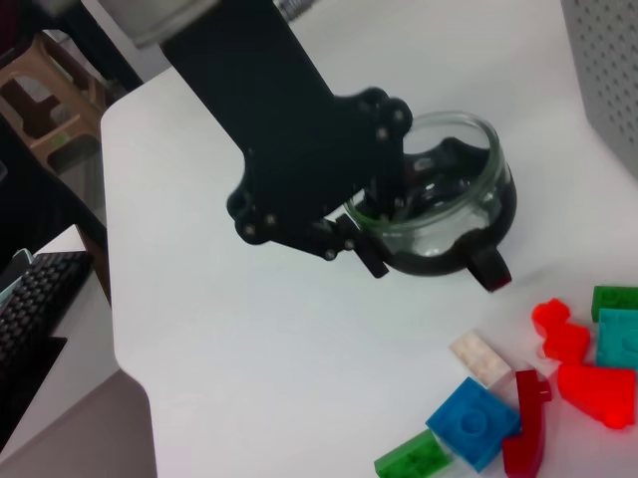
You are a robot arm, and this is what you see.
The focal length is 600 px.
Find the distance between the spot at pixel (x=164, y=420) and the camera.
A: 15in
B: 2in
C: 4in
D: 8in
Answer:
A: 15in
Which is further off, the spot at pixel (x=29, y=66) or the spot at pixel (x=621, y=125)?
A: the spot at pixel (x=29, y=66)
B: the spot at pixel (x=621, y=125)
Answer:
A: the spot at pixel (x=29, y=66)
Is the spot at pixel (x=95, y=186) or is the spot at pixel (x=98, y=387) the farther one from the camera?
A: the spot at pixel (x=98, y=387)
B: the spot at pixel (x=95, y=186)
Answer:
B: the spot at pixel (x=95, y=186)
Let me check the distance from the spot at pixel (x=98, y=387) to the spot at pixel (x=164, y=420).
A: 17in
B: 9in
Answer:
A: 17in
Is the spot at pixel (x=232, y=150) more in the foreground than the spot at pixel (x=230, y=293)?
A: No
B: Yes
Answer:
A: No
